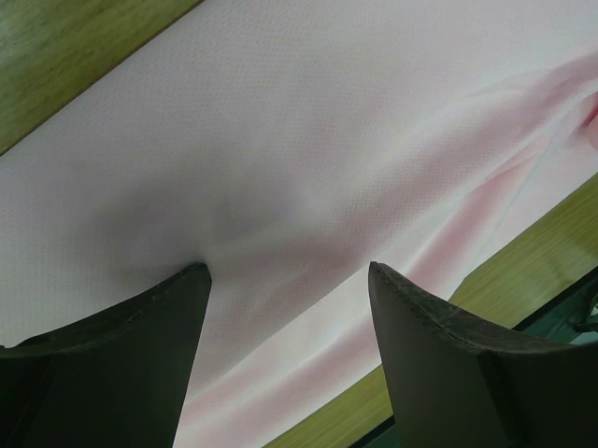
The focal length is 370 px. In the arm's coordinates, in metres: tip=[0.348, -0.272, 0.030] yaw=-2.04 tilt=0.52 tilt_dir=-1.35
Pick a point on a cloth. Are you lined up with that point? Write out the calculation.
Cloth: at (285, 144)
Spot straight below the gripper: (277, 253)
Offset right in the image ≈ 0.004 m
Offset up in the image ≈ 0.049 m
Image right, in the arm's axes = (cos(yaw), sin(yaw)) = (cos(-2.04), sin(-2.04)) = (-0.452, -0.892)
Image up, in the arm's axes = (-sin(yaw), cos(yaw)) = (0.892, -0.452)
Move = offset right × image right + offset up × image up = 0.004 × (-0.452, -0.892) + 0.049 × (0.892, -0.452) = (0.042, -0.026) m
New position = tip + move = (0.348, -0.272) + (0.042, -0.026) = (0.390, -0.298) m
Length of the move = √(0.042² + (-0.026)²) = 0.049 m
Lined up (within 0.02 m)? 0.049 ≥ 0.02, so no
